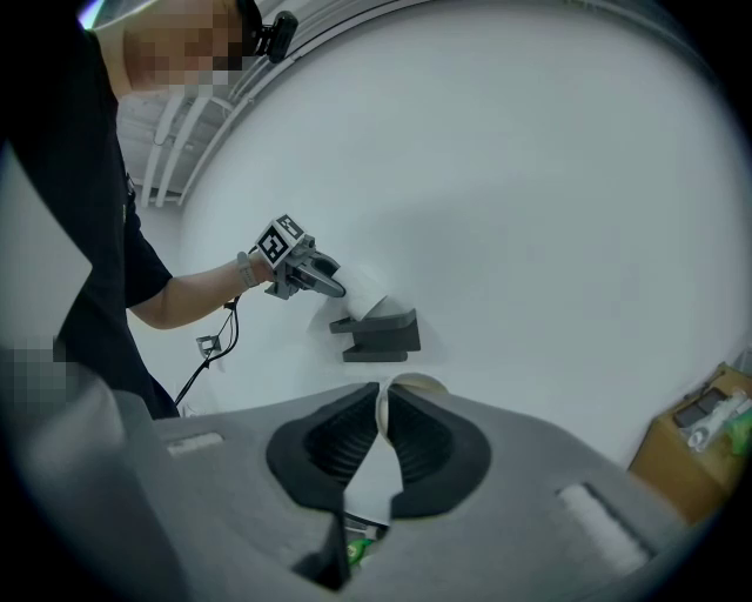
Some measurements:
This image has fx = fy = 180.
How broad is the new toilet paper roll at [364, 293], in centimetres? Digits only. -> 6.9
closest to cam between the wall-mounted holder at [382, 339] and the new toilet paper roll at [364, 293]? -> new toilet paper roll
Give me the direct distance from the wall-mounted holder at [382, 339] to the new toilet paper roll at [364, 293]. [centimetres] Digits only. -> 14.2
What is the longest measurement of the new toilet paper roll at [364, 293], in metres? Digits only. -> 0.104
